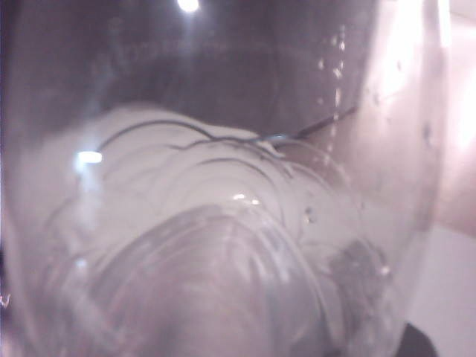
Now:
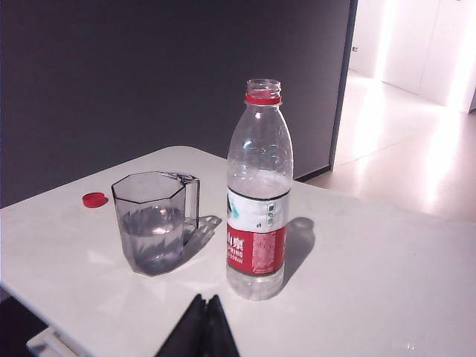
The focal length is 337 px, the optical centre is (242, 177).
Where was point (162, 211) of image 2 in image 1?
out of view
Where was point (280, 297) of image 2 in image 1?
out of view
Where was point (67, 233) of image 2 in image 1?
out of view
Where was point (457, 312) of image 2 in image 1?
out of view
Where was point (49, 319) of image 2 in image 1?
out of view
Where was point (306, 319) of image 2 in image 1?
out of view
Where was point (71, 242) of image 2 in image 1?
out of view
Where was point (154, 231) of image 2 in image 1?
out of view
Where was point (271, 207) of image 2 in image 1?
out of view
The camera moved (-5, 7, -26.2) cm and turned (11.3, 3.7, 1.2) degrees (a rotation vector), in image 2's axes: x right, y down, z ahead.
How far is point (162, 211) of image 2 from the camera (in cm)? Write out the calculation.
Match in image 1: out of view, so can't triangulate
Depth ≈ 36.2 cm
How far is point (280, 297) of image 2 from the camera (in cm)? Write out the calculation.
Match in image 1: out of view, so can't triangulate
Depth ≈ 37.3 cm
